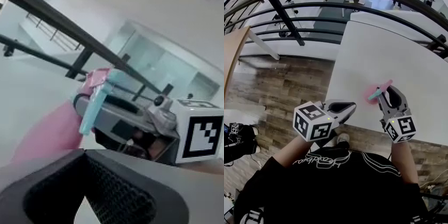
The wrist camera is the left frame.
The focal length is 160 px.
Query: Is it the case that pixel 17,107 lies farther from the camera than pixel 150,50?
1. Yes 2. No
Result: 2
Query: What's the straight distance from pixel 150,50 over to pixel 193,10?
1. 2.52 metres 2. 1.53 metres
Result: 1
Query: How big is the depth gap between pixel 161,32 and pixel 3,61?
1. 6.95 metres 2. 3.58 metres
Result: 2
